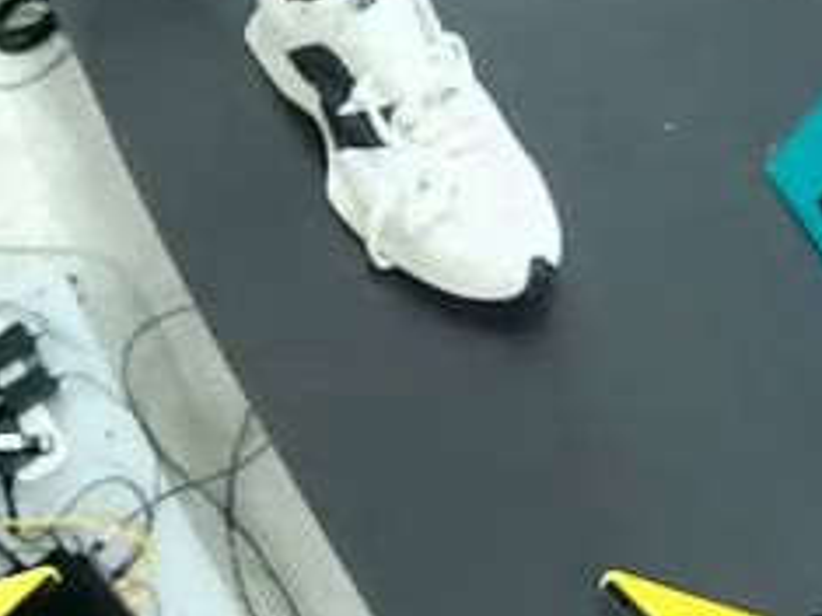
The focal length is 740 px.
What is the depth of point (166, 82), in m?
0.515
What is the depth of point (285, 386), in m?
0.443
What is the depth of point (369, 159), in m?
0.430
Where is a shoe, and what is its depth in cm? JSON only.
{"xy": [400, 120], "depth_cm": 41.2}
